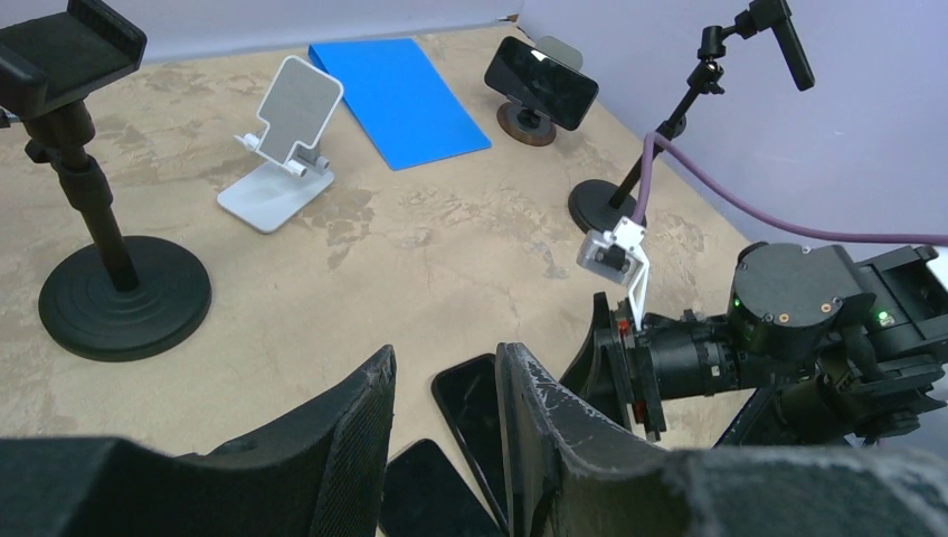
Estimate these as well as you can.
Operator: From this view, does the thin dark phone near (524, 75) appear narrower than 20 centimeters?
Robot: Yes
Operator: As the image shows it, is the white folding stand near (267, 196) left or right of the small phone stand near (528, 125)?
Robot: Left
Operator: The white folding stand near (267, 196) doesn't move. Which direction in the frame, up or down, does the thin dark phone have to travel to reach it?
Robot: Down
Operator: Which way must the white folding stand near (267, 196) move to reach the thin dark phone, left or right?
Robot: Right
